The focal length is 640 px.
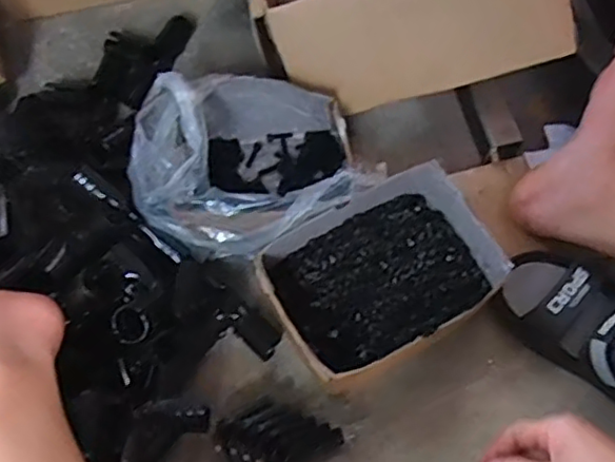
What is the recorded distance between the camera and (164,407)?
1.887 ft

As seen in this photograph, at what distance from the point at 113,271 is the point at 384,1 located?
0.400 meters

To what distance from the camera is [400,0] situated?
0.686m

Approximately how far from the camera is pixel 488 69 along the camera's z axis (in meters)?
0.712

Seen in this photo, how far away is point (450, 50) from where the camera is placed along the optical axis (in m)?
0.709

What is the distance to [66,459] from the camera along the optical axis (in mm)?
476

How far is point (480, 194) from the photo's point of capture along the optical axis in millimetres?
729

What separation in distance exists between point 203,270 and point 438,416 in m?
0.280

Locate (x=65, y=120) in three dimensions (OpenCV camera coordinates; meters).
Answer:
(-0.281, -0.128, 0.740)

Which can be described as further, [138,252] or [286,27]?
[286,27]

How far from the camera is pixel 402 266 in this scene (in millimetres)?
654

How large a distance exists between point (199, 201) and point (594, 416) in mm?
443

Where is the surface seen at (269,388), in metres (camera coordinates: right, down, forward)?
(-0.039, 0.159, 0.644)

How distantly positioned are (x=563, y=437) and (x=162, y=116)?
45.9cm

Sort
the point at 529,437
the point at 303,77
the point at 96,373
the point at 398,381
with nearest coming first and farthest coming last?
the point at 529,437 < the point at 96,373 < the point at 398,381 < the point at 303,77

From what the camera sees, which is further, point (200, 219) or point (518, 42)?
point (518, 42)

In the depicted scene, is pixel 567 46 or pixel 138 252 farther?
pixel 567 46

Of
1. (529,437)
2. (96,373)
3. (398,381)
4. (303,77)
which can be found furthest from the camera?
(303,77)

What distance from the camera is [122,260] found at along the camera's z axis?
1.965 ft

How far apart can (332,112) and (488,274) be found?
9.11 inches

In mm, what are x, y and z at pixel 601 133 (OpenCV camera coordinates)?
(301, -100, 651)

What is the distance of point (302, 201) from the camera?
602mm

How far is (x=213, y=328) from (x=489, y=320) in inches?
11.22
